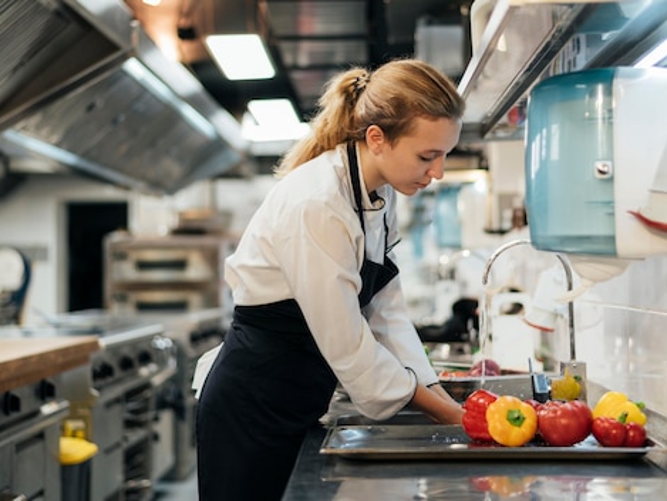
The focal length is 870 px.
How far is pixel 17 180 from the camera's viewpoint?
9970 millimetres

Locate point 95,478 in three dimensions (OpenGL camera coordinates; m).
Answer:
(-1.03, -0.99, -3.79)

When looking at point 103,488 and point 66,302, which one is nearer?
point 103,488

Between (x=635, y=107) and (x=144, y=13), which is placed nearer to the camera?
(x=635, y=107)

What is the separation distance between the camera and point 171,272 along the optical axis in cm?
765

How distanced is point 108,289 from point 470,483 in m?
6.62

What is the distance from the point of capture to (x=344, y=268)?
1757mm

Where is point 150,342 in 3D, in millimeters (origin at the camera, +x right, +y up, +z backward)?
(-1050, -525, -4993)

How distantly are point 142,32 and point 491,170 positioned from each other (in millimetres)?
1693

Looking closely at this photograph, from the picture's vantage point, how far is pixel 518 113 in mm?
2316

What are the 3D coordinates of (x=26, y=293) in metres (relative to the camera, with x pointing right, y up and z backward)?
(-2.95, -0.42, -8.37)

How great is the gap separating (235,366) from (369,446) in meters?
0.43

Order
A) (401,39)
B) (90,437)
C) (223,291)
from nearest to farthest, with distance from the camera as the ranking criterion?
(90,437) < (401,39) < (223,291)

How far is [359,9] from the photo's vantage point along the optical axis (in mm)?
4447

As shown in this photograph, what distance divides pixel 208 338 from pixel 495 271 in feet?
9.79

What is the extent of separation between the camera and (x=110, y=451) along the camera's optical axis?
404 cm

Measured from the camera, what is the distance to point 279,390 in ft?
6.43

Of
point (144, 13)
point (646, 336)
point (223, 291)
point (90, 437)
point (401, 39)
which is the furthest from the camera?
point (223, 291)

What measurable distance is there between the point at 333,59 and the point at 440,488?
4.44 meters

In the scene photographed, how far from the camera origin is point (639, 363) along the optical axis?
206cm

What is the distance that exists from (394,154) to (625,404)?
690mm

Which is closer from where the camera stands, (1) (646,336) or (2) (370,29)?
(1) (646,336)

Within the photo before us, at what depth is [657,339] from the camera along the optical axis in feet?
6.25
